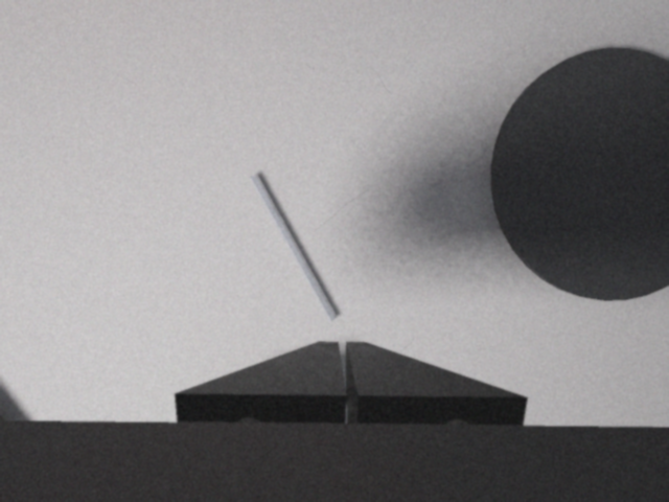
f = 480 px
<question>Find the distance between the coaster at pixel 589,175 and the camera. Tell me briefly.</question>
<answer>The coaster at pixel 589,175 sits 7.4 in from the camera.</answer>
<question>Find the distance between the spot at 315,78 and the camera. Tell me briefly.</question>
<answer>The spot at 315,78 sits 7.1 in from the camera.</answer>
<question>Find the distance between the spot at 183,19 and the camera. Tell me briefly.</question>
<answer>The spot at 183,19 sits 6.9 in from the camera.</answer>
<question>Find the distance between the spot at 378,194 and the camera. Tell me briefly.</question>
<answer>The spot at 378,194 sits 7.3 in from the camera.</answer>
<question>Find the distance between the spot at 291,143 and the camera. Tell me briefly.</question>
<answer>The spot at 291,143 sits 7.1 in from the camera.</answer>
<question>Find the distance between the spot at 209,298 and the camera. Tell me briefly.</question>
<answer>The spot at 209,298 sits 7.1 in from the camera.</answer>
